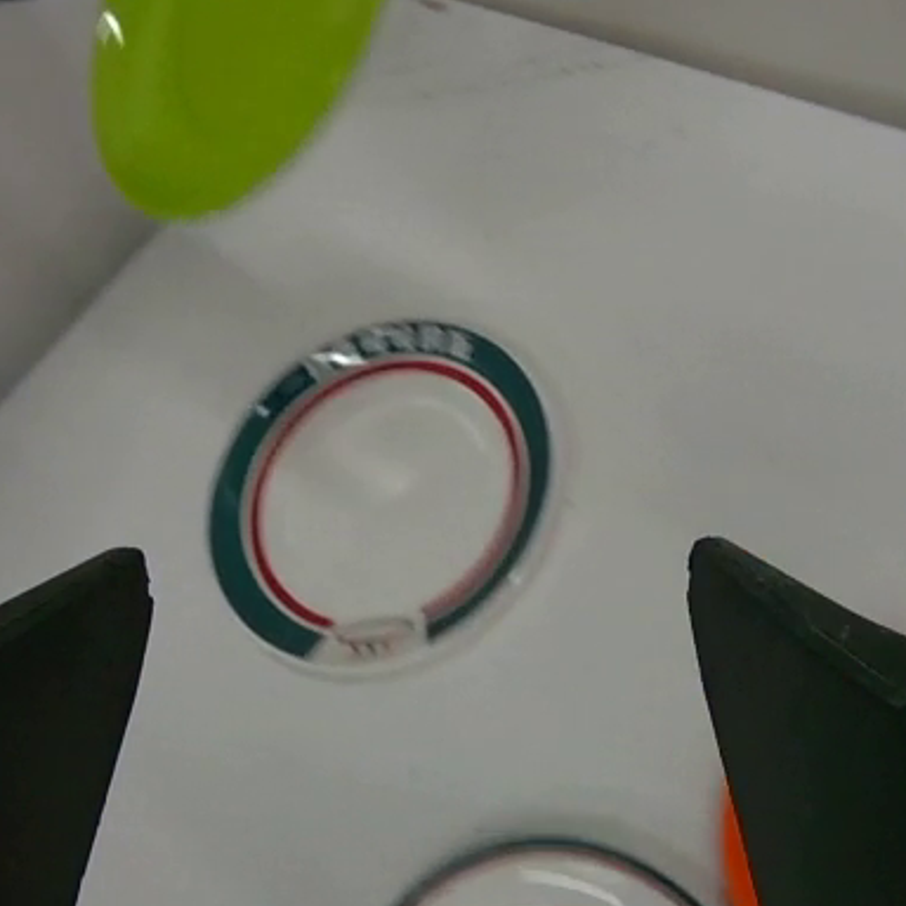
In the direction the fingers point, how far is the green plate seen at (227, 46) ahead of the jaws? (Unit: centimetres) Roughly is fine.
Roughly 21 cm.
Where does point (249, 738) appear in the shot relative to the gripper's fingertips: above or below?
Below.
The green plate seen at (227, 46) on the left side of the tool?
Yes.
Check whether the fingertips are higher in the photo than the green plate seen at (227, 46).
No.
